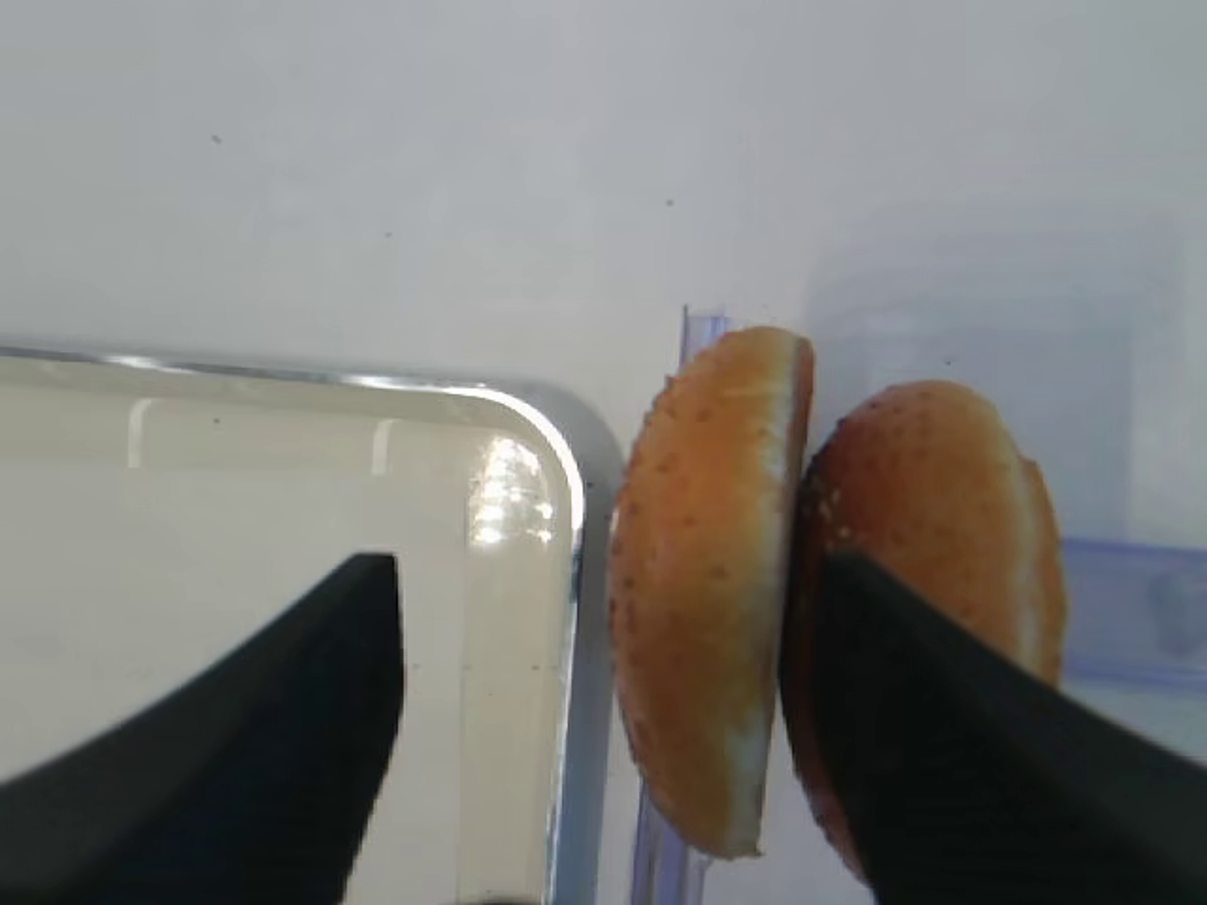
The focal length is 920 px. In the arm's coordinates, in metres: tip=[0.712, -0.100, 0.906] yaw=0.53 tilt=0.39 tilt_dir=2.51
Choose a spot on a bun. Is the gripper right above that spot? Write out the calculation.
Bun: pixel (698, 570)
Where the gripper would land: (620, 590)
Gap right in the picture ≈ 0.012 m
Gap up in the picture ≈ 0.005 m
Picture right, in the arm's axes = (cos(yaw), sin(yaw)) = (cos(0.53), sin(0.53)) = (0.863, 0.506)
Picture up, in the arm's axes = (-sin(yaw), cos(yaw)) = (-0.506, 0.863)
Move = gap right × picture right + gap up × picture up = 0.012 × (0.863, 0.506) + 0.005 × (-0.506, 0.863) = (0.008, 0.010) m
New position = tip + move = (0.712, -0.100) + (0.008, 0.010) = (0.720, -0.090) m
Distance to move = √(0.008² + 0.010²) = 0.013 m
Lined up (within 0.02 m)? 0.013 < 0.02, so yes
